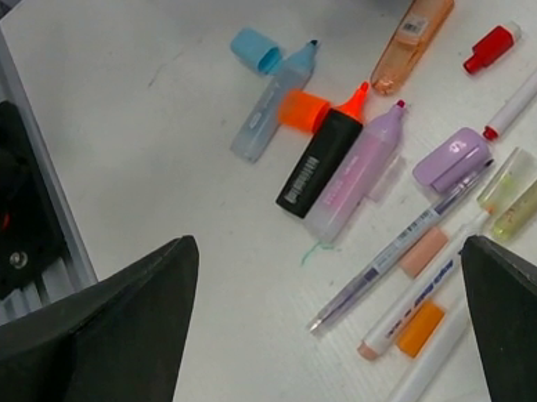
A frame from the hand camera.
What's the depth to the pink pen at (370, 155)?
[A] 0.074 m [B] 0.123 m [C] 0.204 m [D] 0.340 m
D
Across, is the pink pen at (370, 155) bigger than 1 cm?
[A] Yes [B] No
A
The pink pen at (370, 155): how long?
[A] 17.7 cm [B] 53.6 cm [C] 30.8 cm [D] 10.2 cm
D
